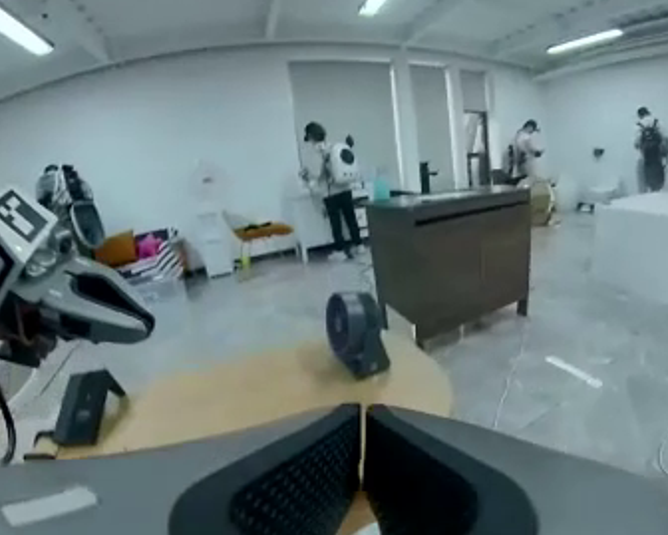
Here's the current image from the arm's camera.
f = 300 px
Input: Which is nearer to us in this shot, the spot at pixel (388, 98) or the spot at pixel (629, 295)?
Output: The spot at pixel (629, 295)
Input: What's the length of the vector from the spot at pixel (629, 295) to the spot at pixel (535, 366)? No need to be exact.
Output: 4ft
Input: What's the 3D distance the spot at pixel (388, 98) to the spot at pixel (313, 205)? No need to be exact.
Output: 7ft
Input: Estimate depth: the spot at pixel (120, 263). No need to be exact.
Output: 10ft
Input: What's the camera depth reading for the spot at pixel (535, 366)? No need to be exact.
Output: 4ft
Input: Taking depth into account, what's the distance between the spot at pixel (120, 263) and the spot at pixel (619, 84)? No need to be exact.
Output: 23ft
Input: Tell me the distance from the viewpoint to the spot at pixel (619, 84). No need to be exact.
Output: 9ft
Input: camera to the spot at pixel (356, 2) distance pls
No need to be exact.
Output: 9ft
